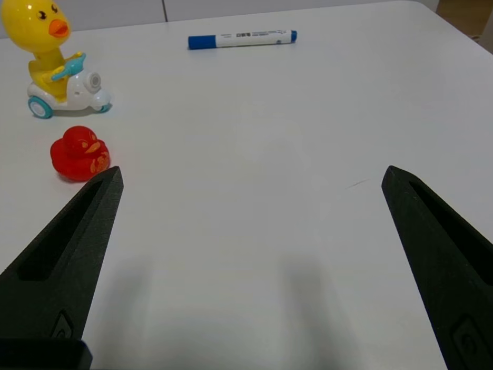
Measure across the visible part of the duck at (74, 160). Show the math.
Real size: about 4.2 cm
Edge pixels: (61, 174), (97, 138)
Apparent size = sqrt((97 - 61)^2 + (174 - 138)^2) = 51 px
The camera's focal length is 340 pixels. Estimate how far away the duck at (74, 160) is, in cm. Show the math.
Distance = focal length * real size / apparent size = 340 * 4.2 / 51 = 28.0 cm
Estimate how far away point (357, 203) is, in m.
0.243
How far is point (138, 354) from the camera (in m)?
0.181
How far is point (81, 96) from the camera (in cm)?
35.2
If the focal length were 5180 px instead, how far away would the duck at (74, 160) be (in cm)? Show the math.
Distance = focal length * real size / apparent size = 5180 * 4.2 / 51 = 426.6 cm
